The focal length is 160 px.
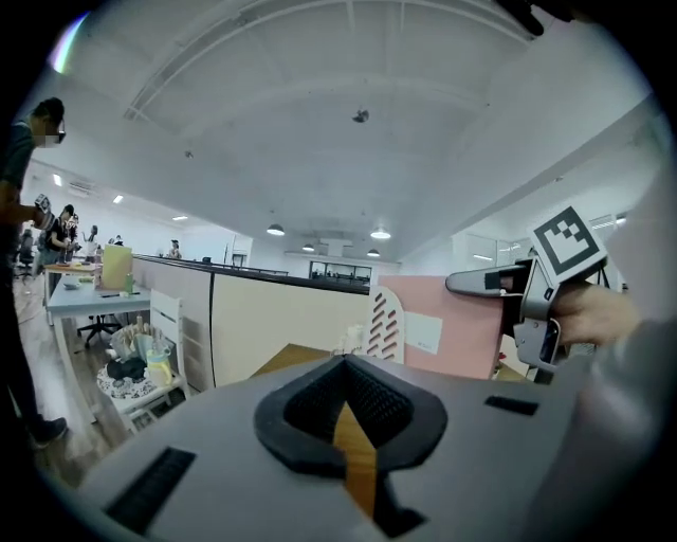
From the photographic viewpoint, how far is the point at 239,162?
2.967 metres

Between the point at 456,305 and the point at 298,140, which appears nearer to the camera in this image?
the point at 456,305

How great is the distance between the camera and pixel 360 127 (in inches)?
82.76

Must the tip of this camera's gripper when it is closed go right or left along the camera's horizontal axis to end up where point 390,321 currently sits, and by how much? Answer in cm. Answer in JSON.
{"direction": "right", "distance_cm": 9.2}

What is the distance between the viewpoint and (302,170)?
3384 millimetres

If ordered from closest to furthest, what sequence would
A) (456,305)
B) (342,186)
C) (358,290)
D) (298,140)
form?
(456,305) → (358,290) → (298,140) → (342,186)

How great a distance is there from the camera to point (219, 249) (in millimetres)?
4902

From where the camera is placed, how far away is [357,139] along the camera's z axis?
7.754ft

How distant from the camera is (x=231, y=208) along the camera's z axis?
4.049 meters

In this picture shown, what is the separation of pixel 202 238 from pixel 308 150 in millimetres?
5091

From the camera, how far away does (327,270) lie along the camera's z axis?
7.950 m

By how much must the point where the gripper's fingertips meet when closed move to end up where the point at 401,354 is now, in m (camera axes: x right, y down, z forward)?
(0.104, 0.098, 0.161)

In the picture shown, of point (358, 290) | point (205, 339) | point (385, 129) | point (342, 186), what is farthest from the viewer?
point (342, 186)

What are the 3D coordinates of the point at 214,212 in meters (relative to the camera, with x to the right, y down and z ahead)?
(-3.554, -1.706, 3.605)

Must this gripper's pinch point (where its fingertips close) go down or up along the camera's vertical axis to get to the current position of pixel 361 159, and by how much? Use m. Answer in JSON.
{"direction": "up", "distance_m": 2.411}

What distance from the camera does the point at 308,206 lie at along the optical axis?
16.847 ft

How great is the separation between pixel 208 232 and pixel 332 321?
662.9cm

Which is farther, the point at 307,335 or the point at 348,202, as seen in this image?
the point at 348,202

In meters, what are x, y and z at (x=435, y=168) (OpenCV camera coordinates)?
(1.958, -2.194, 2.720)

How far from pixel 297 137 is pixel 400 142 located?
6.120ft

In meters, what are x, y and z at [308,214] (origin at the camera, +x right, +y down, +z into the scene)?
(-1.241, -2.196, 5.672)

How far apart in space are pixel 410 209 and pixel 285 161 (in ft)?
12.335

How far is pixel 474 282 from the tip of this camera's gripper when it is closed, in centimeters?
16.8

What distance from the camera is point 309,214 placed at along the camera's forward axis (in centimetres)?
566.3

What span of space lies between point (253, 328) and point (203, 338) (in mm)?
410

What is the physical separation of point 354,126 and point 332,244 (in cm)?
499.1

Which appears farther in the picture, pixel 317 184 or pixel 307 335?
pixel 317 184
